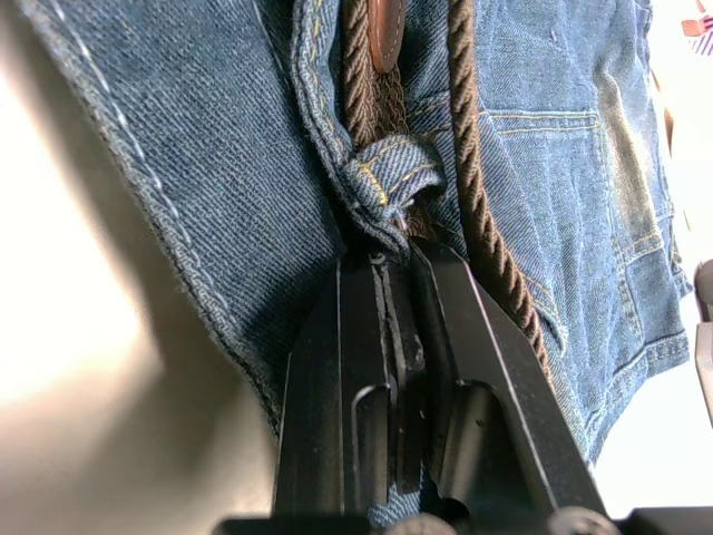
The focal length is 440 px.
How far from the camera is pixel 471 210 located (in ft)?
0.30

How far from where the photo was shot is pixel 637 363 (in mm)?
258

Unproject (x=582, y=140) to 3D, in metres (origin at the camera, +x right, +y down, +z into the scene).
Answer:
(0.107, -0.059, 0.207)

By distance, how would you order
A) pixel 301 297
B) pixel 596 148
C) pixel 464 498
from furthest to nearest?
1. pixel 596 148
2. pixel 301 297
3. pixel 464 498

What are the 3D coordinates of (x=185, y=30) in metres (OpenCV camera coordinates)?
(-0.029, -0.040, 0.075)

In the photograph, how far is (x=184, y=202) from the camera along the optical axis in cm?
7.3

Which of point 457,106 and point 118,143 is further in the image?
point 457,106

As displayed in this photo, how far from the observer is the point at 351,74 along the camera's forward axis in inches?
3.45

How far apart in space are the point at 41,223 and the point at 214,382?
40mm

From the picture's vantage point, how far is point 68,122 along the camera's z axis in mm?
72

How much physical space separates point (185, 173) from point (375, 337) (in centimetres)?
4.2

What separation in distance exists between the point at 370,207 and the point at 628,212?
9.69 inches

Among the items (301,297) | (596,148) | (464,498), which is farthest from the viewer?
(596,148)

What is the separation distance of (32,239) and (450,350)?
65mm

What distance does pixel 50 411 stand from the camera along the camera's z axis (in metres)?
0.07

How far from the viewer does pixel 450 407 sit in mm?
60

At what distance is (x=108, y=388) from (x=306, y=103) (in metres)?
0.06

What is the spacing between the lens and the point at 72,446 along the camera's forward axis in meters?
0.07

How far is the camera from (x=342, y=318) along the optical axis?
6.7 cm

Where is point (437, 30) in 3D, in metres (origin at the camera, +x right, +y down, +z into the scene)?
(0.020, -0.059, 0.110)

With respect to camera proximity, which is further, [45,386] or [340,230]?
[340,230]
